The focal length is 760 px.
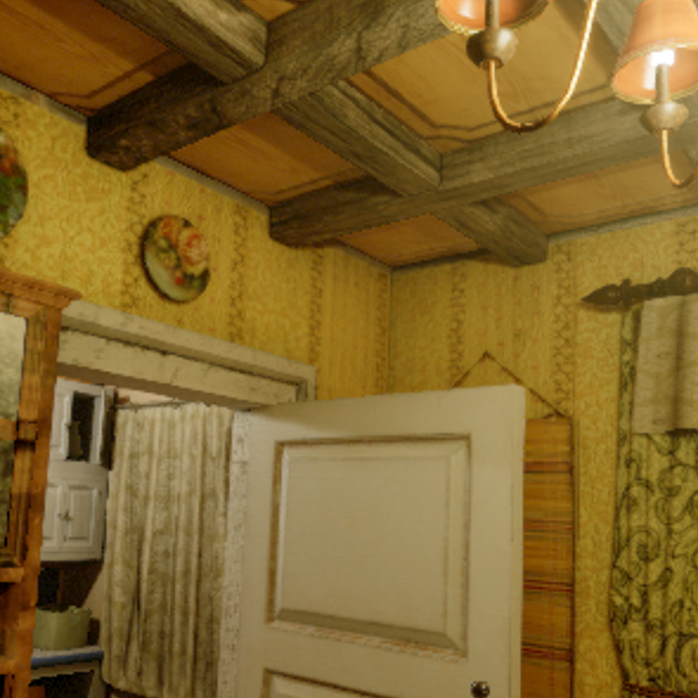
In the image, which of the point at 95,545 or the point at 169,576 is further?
the point at 95,545

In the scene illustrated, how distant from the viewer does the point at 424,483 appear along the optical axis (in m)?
2.44

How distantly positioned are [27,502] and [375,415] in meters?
1.28

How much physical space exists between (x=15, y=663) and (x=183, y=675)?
8.74ft

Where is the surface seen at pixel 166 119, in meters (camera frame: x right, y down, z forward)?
(-0.53, -0.64, 2.21)

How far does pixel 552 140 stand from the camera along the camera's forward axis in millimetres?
2411

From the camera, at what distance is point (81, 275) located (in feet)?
7.73

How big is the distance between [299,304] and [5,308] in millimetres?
1643

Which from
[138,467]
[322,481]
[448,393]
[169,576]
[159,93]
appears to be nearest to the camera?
[159,93]

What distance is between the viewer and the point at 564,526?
2.98 metres

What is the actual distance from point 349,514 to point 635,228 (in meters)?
1.61

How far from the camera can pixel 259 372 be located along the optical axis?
2.89 metres

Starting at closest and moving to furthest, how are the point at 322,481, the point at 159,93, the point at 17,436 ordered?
the point at 17,436
the point at 159,93
the point at 322,481

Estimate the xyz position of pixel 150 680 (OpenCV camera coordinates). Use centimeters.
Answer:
(-114, 190, 407)

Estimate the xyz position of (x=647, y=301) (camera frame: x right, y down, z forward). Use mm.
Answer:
(1060, -150, 2833)

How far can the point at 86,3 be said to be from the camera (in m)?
1.93

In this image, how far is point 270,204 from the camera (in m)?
3.09

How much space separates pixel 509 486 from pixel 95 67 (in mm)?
1696

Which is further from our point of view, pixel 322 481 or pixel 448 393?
pixel 322 481

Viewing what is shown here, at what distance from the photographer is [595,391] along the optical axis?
3.06m

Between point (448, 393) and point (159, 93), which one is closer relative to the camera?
point (159, 93)

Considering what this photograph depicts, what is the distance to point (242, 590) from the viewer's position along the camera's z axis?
281 cm

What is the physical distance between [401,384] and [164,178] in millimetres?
1503
